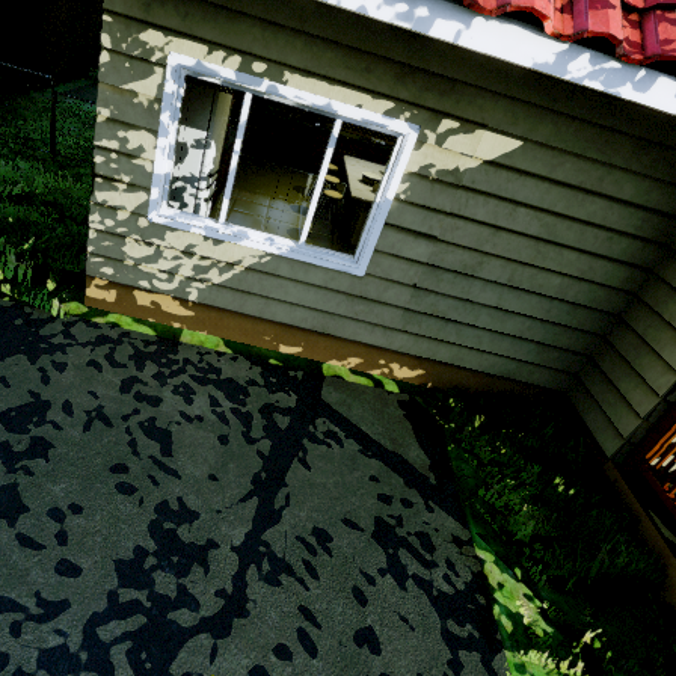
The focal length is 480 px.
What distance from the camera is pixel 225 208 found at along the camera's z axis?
406 cm

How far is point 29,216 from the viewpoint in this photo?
519cm

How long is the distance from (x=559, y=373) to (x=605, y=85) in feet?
9.61

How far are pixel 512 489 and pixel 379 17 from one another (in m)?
3.87

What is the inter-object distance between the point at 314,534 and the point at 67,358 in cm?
244

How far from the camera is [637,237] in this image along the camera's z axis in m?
4.38

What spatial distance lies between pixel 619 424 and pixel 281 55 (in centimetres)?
425

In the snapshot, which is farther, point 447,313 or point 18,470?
point 447,313

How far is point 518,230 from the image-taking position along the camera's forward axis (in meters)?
4.27

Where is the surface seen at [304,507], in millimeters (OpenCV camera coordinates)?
(-262, 1192, 3612)

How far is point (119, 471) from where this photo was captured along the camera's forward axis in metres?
3.33

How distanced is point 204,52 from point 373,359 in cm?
321

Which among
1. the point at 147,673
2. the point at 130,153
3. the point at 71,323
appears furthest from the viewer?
the point at 71,323

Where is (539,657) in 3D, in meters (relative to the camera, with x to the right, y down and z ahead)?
(1.24, 1.97, 3.39)

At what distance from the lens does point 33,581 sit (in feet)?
8.77

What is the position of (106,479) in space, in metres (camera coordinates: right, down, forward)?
(-1.57, 0.93, 3.25)

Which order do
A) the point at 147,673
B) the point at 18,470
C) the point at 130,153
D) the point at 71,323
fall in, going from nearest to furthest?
the point at 147,673
the point at 18,470
the point at 130,153
the point at 71,323

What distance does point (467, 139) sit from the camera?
3794 mm

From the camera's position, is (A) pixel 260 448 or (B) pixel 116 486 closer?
(B) pixel 116 486

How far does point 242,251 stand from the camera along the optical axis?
4.27 metres

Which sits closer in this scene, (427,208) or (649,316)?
(427,208)

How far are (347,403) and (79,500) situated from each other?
236cm

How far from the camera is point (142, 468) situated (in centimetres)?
340
